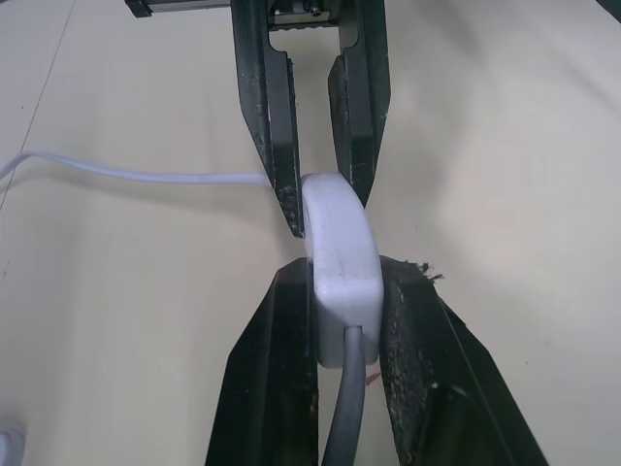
Give me the depth of the switch seen at (340, 273). Answer: 0.076 m
Please tell me the depth of point (15, 424) as seen from the camera. Answer: 0.165 m
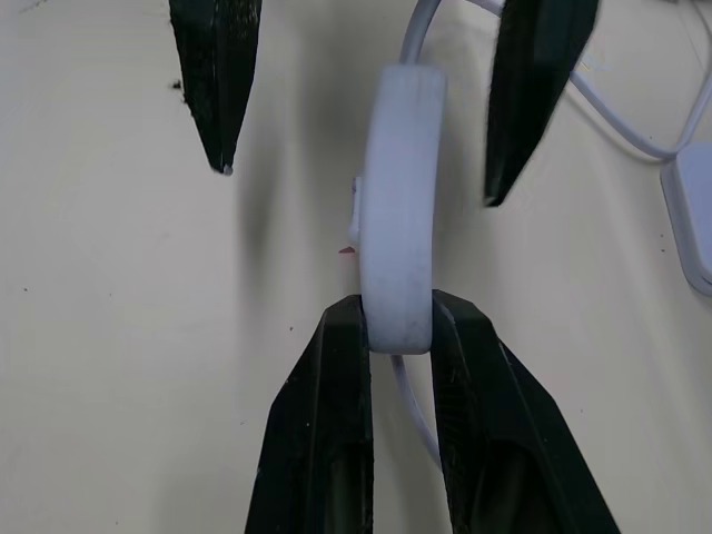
Give me the depth of the switch seen at (396, 245). Answer: 0.081 m
Please tell me the depth of point (300, 283) as seen from the camera. Answer: 0.153 m
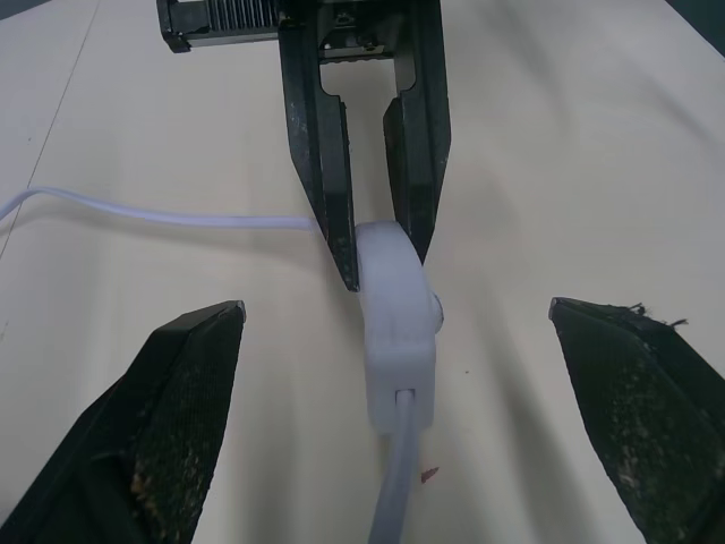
Give me the depth of the switch seen at (395, 330). Answer: 0.084 m
Please tell me the depth of point (2, 266) as seen from the camera. Answer: 0.248 m
